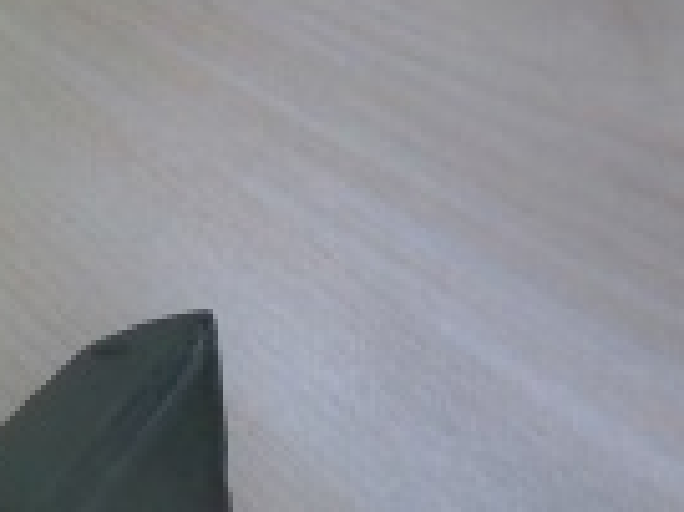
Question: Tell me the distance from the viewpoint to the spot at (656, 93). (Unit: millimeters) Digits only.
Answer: 148

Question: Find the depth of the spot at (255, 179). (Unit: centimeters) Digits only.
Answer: 15.9

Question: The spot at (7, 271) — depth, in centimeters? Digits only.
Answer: 16.1

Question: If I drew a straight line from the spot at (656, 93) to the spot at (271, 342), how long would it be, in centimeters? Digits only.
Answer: 6.2

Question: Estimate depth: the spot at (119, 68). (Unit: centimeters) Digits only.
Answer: 17.8

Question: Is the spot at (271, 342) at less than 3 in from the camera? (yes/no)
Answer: No.

